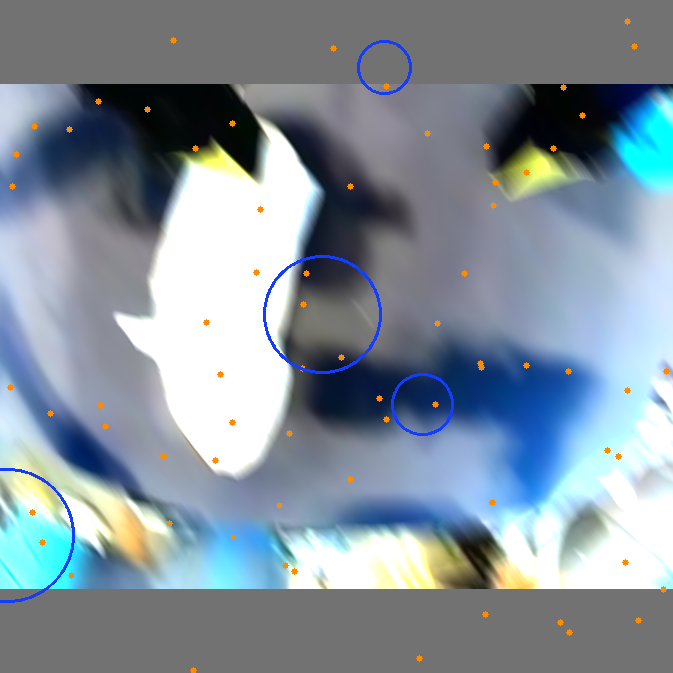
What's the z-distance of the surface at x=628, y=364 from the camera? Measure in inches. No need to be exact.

The surface at x=628, y=364 appears at a camera distance of 15 inches.

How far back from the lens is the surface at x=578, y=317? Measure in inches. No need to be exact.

The z-distance from the camera to the surface at x=578, y=317 is 14 inches.

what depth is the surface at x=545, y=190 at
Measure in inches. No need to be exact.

The camera sees the surface at x=545, y=190 at a depth of 12 inches.

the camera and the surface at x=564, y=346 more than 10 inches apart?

Yes

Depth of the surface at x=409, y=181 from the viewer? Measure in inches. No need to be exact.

Relative to the camera, the surface at x=409, y=181 sits at a depth of 11 inches.

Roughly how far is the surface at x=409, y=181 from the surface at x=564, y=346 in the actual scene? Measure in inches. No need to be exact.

The surface at x=409, y=181 and the surface at x=564, y=346 sit about 12 inches from each other.

